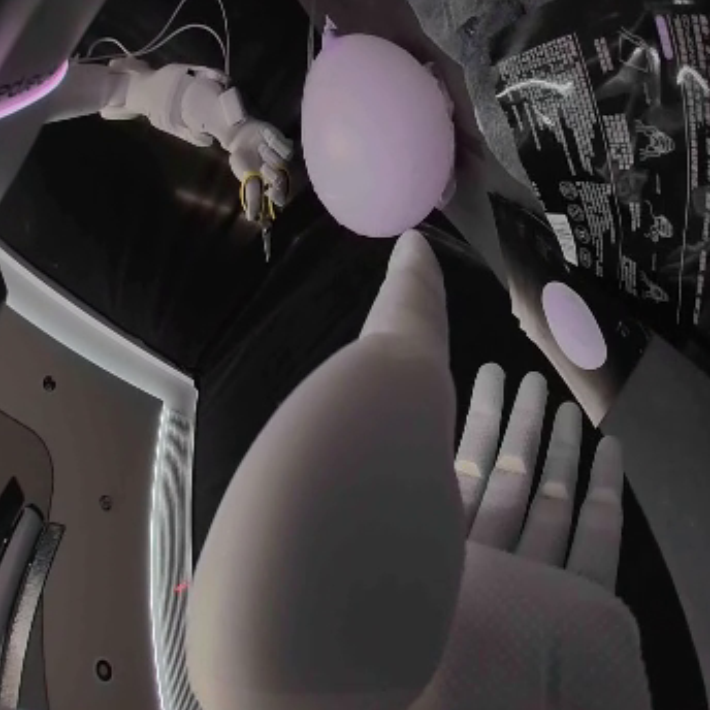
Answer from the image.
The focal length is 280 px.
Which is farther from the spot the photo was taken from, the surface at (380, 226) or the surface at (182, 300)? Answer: the surface at (182, 300)
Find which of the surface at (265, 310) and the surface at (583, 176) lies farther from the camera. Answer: the surface at (265, 310)
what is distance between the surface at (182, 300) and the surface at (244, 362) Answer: 50 centimetres
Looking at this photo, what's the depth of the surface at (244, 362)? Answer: 142 centimetres
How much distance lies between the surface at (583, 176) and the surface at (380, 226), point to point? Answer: 21 centimetres
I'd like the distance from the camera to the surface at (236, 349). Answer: 152 centimetres
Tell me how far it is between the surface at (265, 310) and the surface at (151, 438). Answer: 85 centimetres
